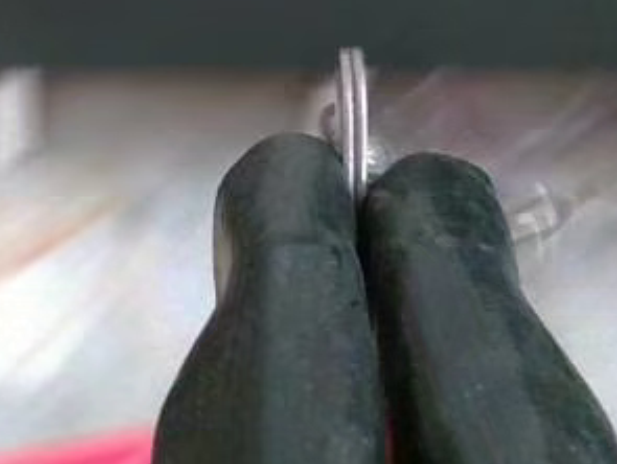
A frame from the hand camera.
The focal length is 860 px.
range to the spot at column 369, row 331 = 7 cm
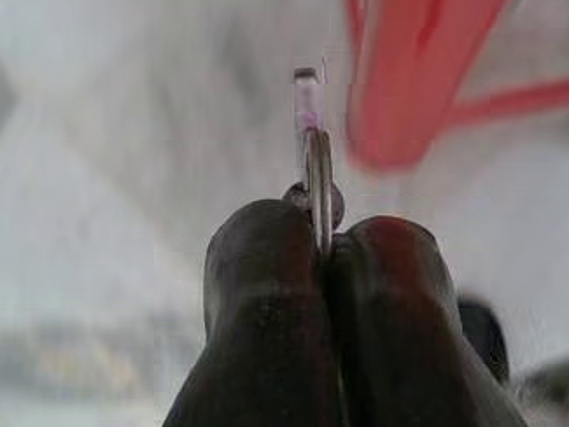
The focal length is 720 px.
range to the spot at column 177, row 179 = 70 cm
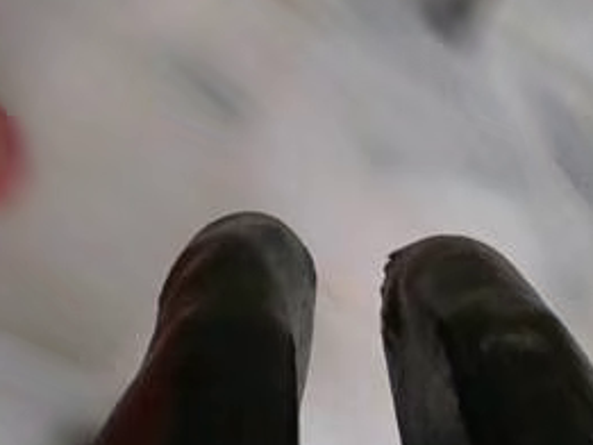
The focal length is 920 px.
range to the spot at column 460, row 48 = 66 cm
